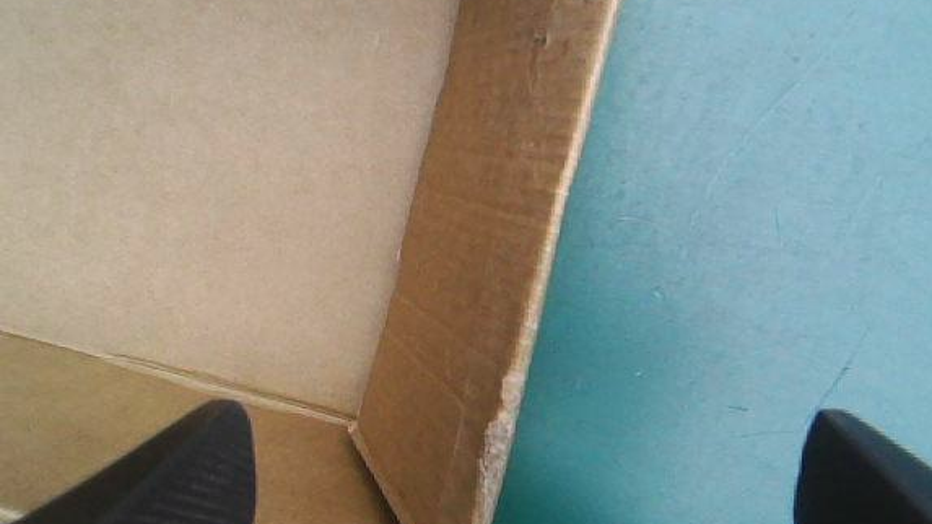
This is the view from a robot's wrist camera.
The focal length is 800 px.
To face the box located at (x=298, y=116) head-on, the hand should translate 8.0 cm to the left and 1.7 cm up.
Measured along the approach axis, the fingertips are short of the box by 18.0 cm.
